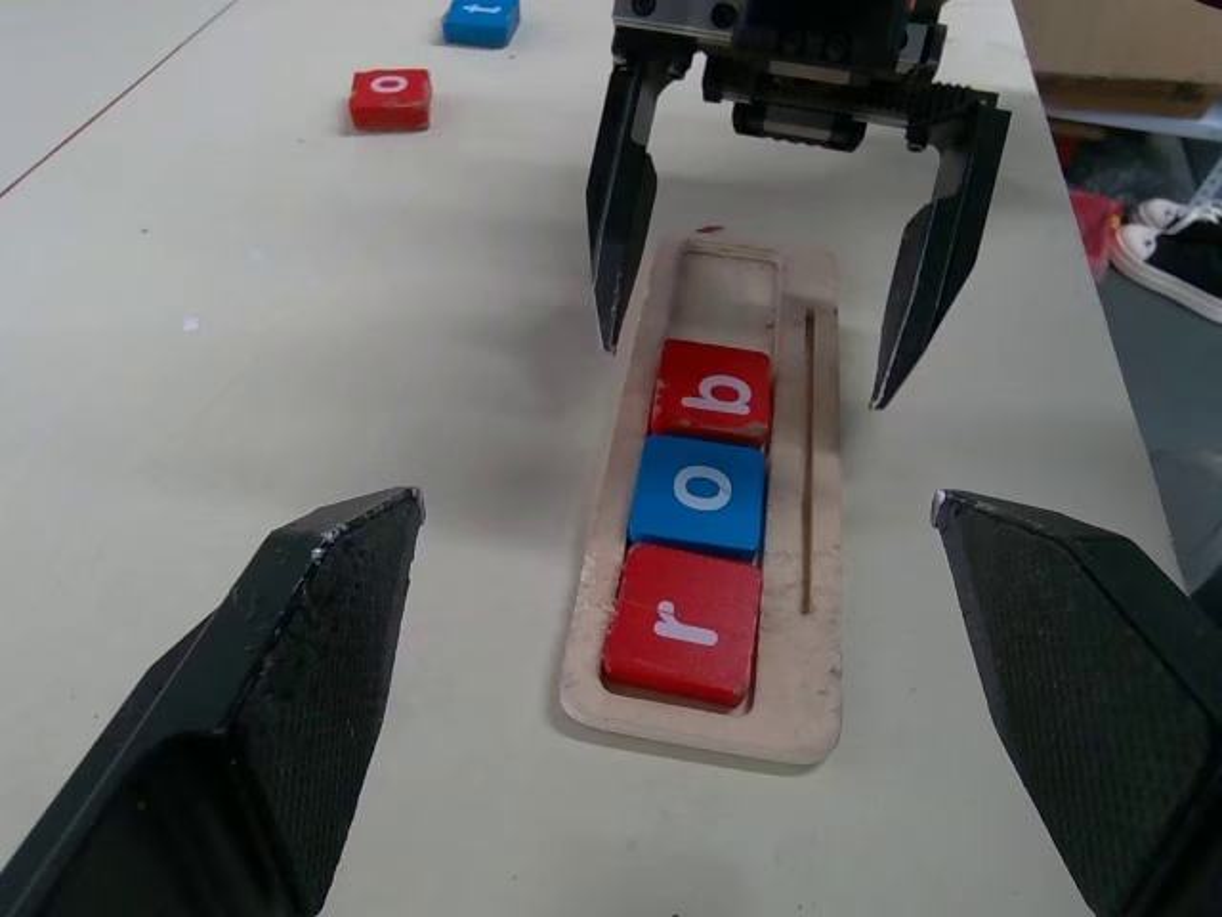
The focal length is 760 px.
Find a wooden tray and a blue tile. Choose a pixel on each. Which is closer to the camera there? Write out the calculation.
Wooden tray: at (766, 300), depth ≈ 23.2 cm
Blue tile: at (697, 497), depth ≈ 17.6 cm
Comparison: 17.6 < 23.2
Answer: blue tile
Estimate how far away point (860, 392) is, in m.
0.208
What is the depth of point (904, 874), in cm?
13.3
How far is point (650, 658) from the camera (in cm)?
15.1
